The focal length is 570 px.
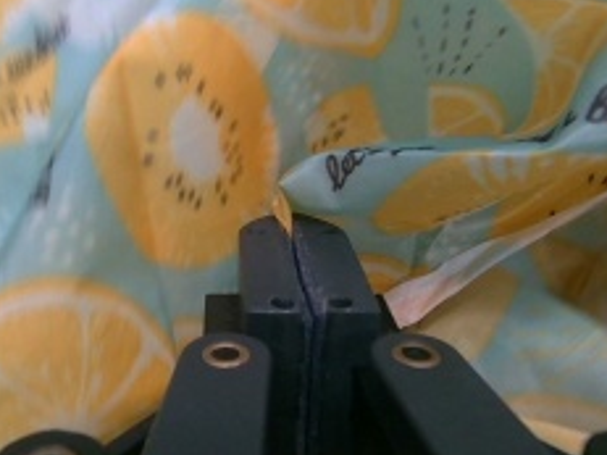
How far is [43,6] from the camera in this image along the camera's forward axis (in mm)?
136

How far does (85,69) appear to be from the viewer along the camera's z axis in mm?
139

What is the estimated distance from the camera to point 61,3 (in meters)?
0.14

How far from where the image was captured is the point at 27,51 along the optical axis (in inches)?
5.31
